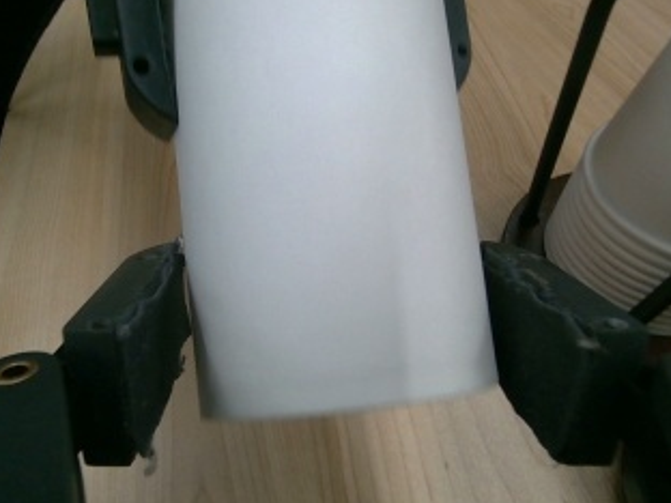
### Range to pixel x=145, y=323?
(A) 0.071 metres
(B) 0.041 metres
(A) 0.071 metres

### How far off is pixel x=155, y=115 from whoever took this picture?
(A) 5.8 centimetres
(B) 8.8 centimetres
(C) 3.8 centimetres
(B) 8.8 centimetres

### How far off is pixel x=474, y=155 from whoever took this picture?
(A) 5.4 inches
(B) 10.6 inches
(B) 10.6 inches

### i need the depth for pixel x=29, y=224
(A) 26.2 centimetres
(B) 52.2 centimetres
(A) 26.2 centimetres

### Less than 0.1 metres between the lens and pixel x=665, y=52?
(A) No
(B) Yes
(A) No

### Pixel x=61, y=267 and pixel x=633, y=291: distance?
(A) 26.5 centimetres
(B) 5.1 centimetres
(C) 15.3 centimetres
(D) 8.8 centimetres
(A) 26.5 centimetres

